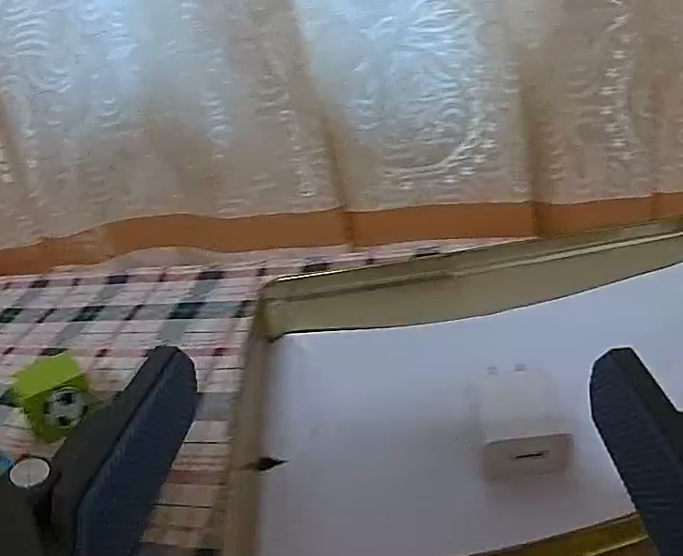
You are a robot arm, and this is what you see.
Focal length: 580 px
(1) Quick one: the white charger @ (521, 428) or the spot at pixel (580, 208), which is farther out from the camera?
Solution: The spot at pixel (580, 208).
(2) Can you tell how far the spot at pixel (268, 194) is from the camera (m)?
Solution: Roughly 0.447 m.
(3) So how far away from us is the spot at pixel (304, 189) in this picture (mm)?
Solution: Roughly 444 mm.
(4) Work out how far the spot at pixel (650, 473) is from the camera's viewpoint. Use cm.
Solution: Roughly 8.0 cm.
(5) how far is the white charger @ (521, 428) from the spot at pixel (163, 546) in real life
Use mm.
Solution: Roughly 154 mm.
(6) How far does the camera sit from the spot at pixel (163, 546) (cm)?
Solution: Roughly 21.5 cm.
